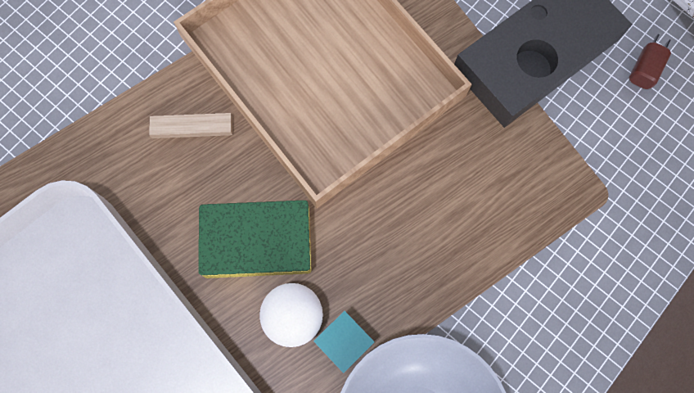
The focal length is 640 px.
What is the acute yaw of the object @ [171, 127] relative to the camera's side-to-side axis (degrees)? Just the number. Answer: 3
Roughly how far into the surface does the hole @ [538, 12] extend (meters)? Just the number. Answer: 0.003
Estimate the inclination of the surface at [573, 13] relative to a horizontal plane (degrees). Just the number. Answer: 0
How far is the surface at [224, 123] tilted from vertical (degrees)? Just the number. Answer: 90
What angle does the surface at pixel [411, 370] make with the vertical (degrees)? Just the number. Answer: 55
